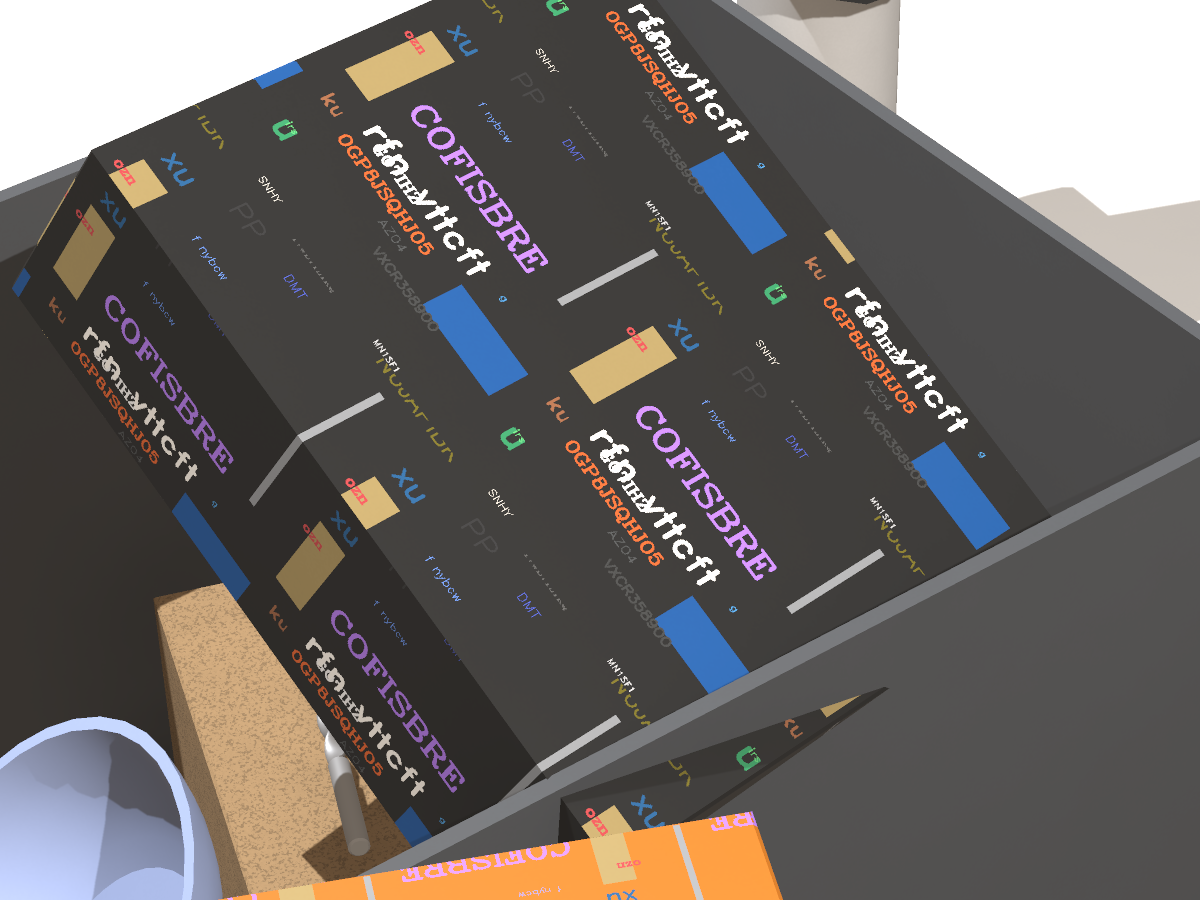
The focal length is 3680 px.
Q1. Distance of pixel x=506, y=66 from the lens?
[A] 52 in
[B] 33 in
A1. B

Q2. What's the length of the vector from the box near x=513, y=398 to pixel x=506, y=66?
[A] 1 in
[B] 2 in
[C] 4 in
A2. C

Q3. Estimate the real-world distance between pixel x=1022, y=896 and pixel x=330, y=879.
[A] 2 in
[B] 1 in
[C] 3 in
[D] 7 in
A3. D

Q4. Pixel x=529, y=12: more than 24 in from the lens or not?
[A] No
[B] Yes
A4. B

